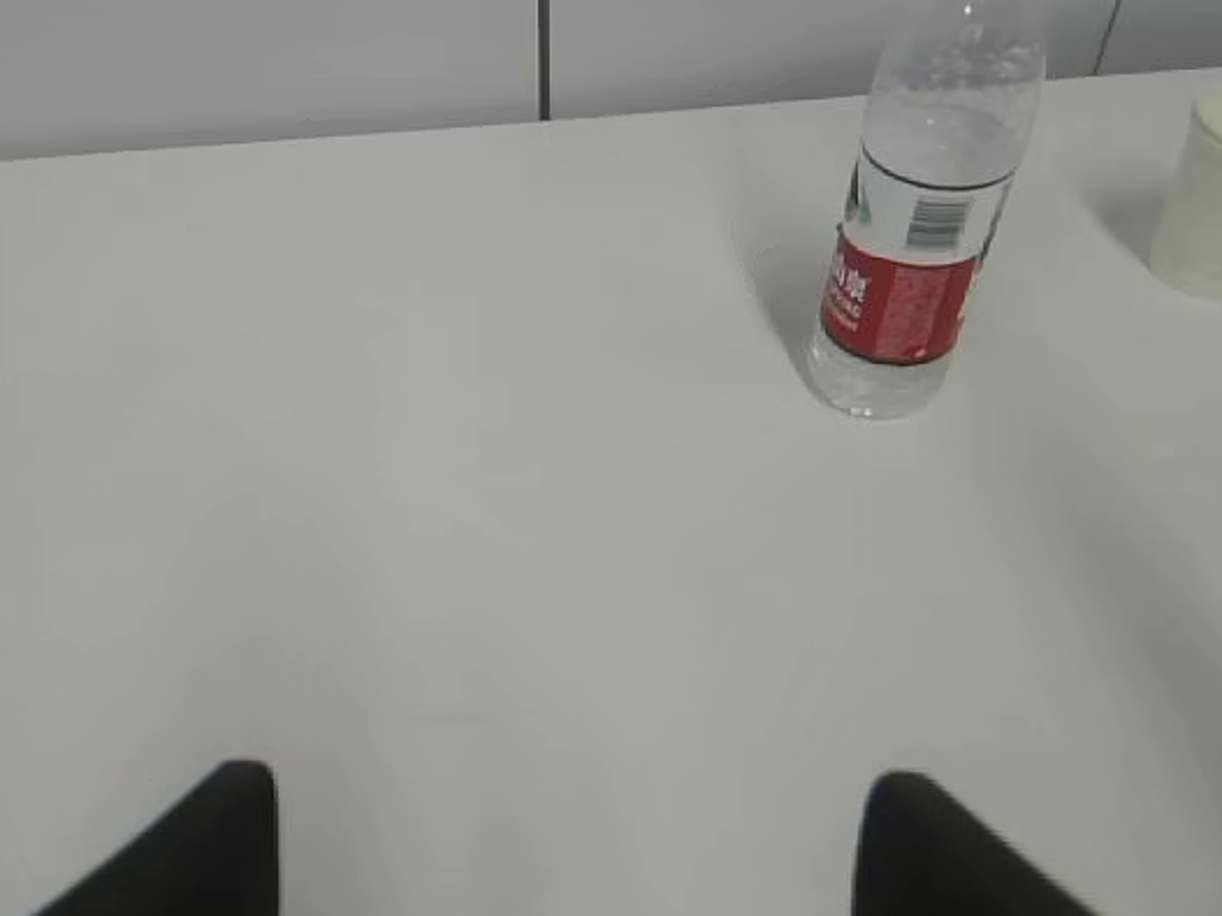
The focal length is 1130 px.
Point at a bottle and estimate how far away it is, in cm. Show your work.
Location: (956, 91)
Endpoints: (851, 185), (997, 220)
Apparent size = sqrt((997 - 851)**2 + (220 - 185)**2) = 150 px
Physical size ~ 5.9 cm
Distance from the camera = focal length * physical size / apparent size = 1130 * 5.9 / 150 = 44.4 cm
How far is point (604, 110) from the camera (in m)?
0.763
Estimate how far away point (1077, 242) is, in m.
0.635
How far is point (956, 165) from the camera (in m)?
0.428
